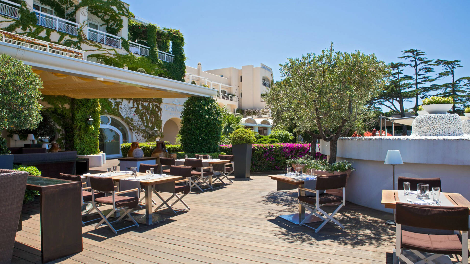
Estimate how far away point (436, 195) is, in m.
3.277
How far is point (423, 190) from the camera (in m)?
3.357
